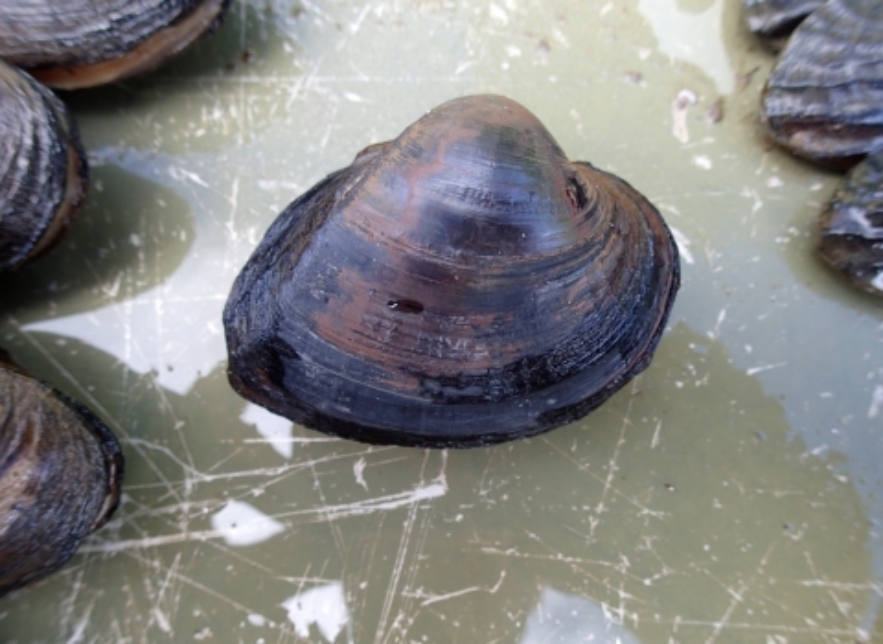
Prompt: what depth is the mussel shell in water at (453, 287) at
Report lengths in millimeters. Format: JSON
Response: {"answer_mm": 119}

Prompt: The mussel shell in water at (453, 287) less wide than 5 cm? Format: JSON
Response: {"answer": false}

